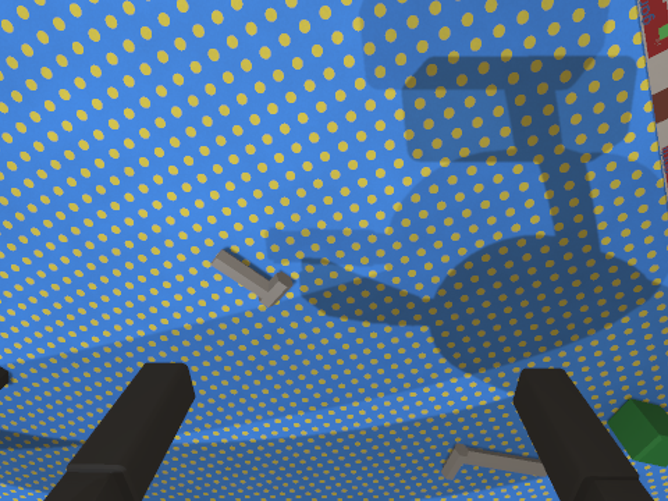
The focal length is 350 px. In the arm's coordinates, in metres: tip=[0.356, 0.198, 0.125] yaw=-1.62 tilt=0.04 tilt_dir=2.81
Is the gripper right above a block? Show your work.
Block: at (649, 433)
Spot straight below the gripper: (358, 240)
Gap right in the image ≈ 0.159 m
Gap up in the image ≈ -0.101 m
Image right, in the arm's axes = (cos(yaw), sin(yaw)) = (cos(-1.62), sin(-1.62)) = (-0.049, -0.999)
Image up, in the arm's axes = (-sin(yaw), cos(yaw)) = (0.999, -0.049)
Move = gap right × image right + gap up × image up = 0.159 × (-0.049, -0.999) + (-0.101) × (0.999, -0.049) = (-0.109, -0.154) m
New position = tip + move = (0.356, 0.198) + (-0.109, -0.154) = (0.247, 0.044) m
Length of the move = √((-0.109)² + (-0.154)²) = 0.189 m
Lined up (within 0.02 m)? 0.189 ≥ 0.02, so no
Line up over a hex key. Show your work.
Hex key: at (253, 279)
Spot straight below the gripper: (358, 240)
Gap right in the image ≈ -0.049 m
Gap up in the image ≈ -0.017 m
Image right, in the arm's axes = (cos(yaw), sin(yaw)) = (cos(-1.62), sin(-1.62)) = (-0.049, -0.999)
Image up, in the arm's axes = (-sin(yaw), cos(yaw)) = (0.999, -0.049)
Move = gap right × image right + gap up × image up = -0.049 × (-0.049, -0.999) + (-0.017) × (0.999, -0.049) = (-0.015, 0.050) m
New position = tip + move = (0.356, 0.198) + (-0.015, 0.050) = (0.341, 0.248) m
Length of the move = √((-0.015)² + 0.050²) = 0.052 m
Lined up to begin with (within 0.02 m)? 0.052 ≥ 0.02, so no
